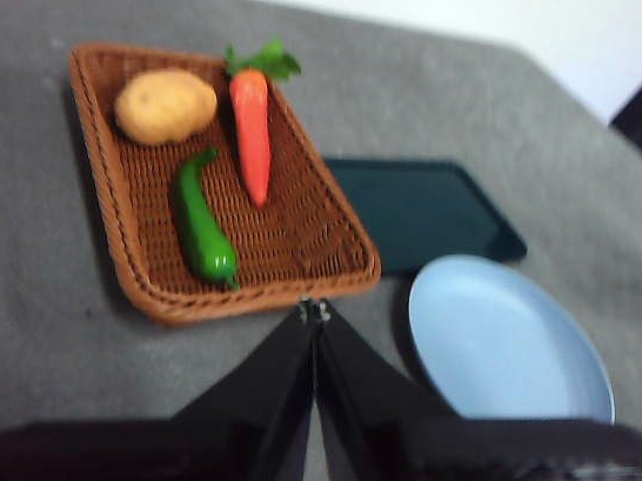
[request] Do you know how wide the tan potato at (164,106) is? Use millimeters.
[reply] Close to 63 mm.
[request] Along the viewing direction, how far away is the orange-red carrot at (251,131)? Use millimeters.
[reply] Roughly 493 mm.
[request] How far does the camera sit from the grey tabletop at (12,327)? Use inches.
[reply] That's 13.3 in.
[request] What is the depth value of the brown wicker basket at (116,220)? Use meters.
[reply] 0.350 m, roughly.
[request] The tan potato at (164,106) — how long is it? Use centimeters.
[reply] About 8.9 cm.
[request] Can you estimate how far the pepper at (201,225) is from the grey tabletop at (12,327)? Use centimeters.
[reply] They're about 13.7 cm apart.
